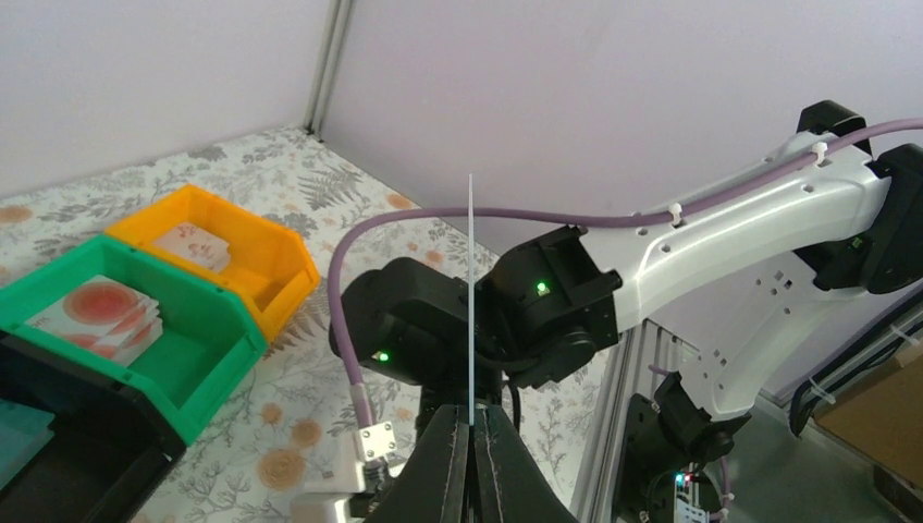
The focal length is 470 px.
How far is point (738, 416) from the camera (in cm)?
49.4
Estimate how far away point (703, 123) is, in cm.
68.7
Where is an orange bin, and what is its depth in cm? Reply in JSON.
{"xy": [270, 275], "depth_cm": 56.9}
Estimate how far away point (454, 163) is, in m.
0.868
